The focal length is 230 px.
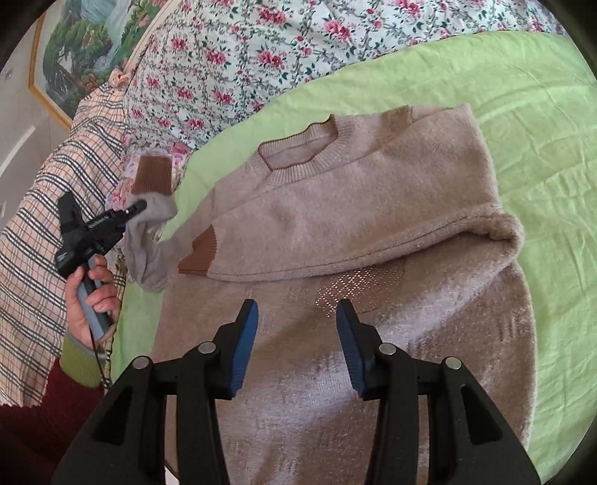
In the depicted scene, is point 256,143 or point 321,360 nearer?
point 321,360

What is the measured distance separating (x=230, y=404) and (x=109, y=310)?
0.646ft

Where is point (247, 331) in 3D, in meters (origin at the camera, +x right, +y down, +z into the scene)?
(-0.020, 0.035, 0.093)

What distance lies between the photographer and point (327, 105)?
321 millimetres

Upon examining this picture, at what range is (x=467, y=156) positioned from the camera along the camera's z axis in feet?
0.457

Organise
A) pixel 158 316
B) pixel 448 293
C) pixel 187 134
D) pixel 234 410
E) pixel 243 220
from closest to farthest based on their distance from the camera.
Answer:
pixel 448 293, pixel 234 410, pixel 243 220, pixel 158 316, pixel 187 134

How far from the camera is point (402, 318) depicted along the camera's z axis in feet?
0.410

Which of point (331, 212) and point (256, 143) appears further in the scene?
point (256, 143)

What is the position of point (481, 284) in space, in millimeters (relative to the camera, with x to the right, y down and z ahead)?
(107, 20, 100)

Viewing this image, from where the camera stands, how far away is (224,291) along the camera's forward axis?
9.25 inches

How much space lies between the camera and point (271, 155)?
33.1 cm

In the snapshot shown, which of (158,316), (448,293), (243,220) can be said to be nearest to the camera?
(448,293)

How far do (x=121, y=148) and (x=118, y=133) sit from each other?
5.1 cm

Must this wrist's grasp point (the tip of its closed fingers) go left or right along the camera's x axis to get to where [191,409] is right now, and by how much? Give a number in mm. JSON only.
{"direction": "left", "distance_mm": 31}

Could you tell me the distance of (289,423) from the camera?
0.410 feet

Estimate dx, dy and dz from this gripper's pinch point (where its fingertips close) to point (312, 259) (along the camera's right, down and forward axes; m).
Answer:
(0.013, -0.029, 0.066)

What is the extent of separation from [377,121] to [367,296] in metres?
0.220

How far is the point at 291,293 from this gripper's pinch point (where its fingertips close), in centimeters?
6.4

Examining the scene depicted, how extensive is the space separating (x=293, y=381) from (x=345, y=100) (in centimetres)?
37.1

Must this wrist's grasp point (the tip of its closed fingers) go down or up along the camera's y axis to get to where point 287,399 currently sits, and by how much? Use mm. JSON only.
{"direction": "down", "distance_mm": 65}

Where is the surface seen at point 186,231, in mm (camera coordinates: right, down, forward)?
(-183, -32, 359)

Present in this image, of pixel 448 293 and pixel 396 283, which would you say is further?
pixel 396 283

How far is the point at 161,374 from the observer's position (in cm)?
6.5

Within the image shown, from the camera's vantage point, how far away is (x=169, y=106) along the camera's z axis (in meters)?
0.439

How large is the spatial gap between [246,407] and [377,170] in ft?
0.793

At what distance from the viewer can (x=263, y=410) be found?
136 mm

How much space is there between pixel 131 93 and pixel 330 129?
602 mm
